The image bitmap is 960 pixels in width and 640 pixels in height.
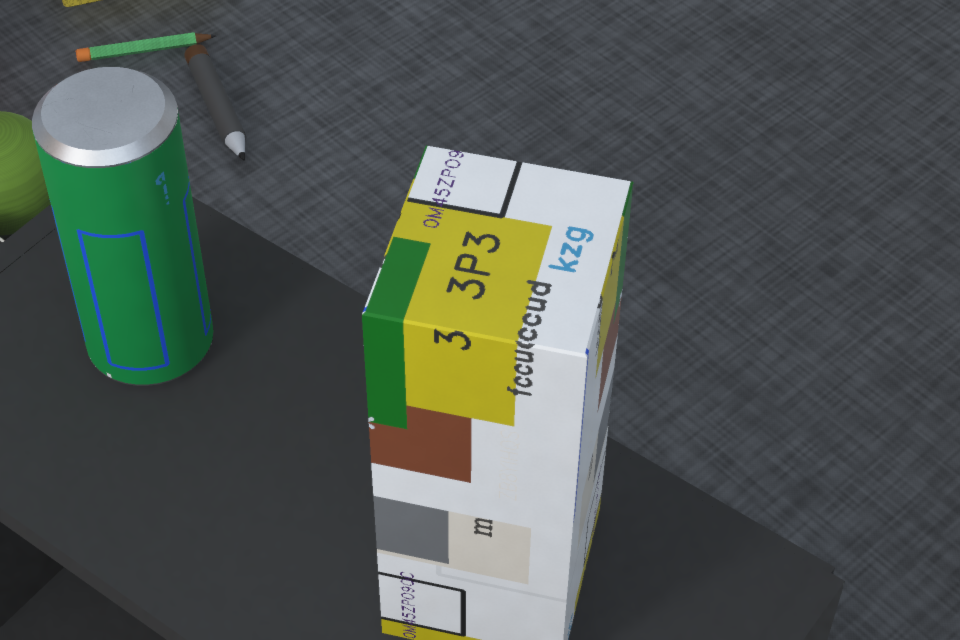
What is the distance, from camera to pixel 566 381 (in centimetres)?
52.8

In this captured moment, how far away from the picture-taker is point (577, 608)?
673mm

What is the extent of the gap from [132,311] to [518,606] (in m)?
0.196

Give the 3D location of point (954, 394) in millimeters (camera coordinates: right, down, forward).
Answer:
(275, 43, 1037)

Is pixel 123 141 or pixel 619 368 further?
pixel 619 368

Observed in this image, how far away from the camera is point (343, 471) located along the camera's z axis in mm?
714

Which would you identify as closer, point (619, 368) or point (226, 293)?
point (226, 293)

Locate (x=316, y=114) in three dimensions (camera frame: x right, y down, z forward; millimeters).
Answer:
(-108, -136, 1187)

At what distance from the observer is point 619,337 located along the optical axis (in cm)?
106.3

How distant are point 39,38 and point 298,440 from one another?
0.611 metres

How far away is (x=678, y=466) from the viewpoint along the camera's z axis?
3.288ft

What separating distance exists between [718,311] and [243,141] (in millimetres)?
325

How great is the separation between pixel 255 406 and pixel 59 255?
4.93 inches

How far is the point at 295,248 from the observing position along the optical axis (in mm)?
1108

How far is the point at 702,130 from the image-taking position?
118.0 cm

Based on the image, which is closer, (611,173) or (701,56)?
(611,173)

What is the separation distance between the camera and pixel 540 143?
1.171 metres
